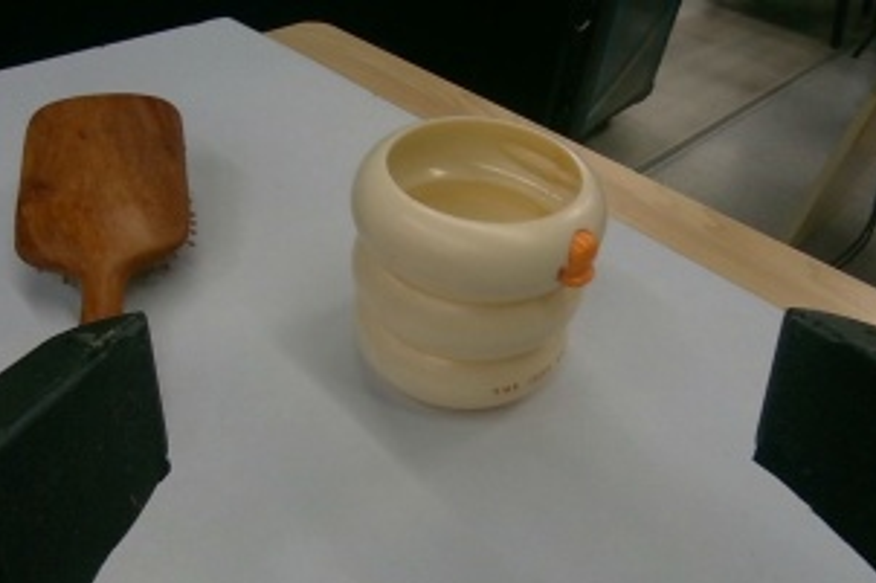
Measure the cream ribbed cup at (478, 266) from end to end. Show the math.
Actual span ≈ 12.8 cm
Edges: (478, 120), (478, 410)
Span in pixels = 410 - 120 = 290 px
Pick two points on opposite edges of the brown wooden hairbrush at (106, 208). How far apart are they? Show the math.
Actual span ≈ 8.3 cm
Edges: (15, 208), (189, 208)
Span in pixels = 189 - 15 = 174 px
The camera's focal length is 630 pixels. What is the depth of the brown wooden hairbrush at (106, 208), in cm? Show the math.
Depth = focal length · actual span / span in pixels = 630 · 8.3 / 174 = 30.1 cm
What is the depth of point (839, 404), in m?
0.079
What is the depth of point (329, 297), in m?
0.336
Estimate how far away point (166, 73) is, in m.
0.499
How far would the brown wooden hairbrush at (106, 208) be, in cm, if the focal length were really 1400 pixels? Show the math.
Depth = focal length · actual span / span in pixels = 1400 · 8.3 / 174 = 66.8 cm
